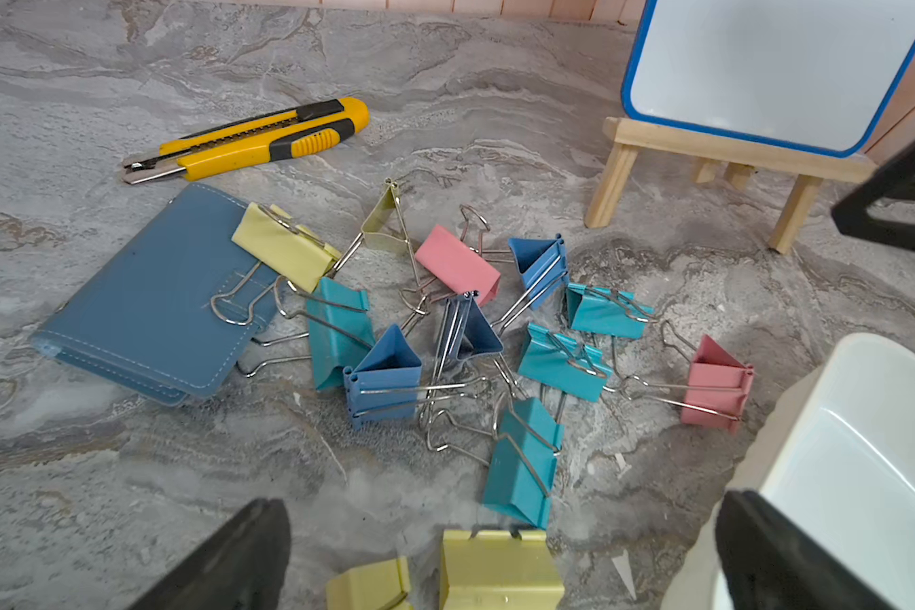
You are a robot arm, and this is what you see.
claw tip to the pink clip at (444, 254) distance (inches)	7.5
the yellow-and-black utility knife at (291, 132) horizontal side vs hand	left
the yellow clip at (503, 585) offset from fingertips (inches)	0.0 right, 4.5 down and 1.9 forward
Up/down to aim the gripper at the yellow-and-black utility knife (camera frame)	up
the yellow-and-black utility knife forward offset from fingertips along the gripper's axis (inches)	9.7
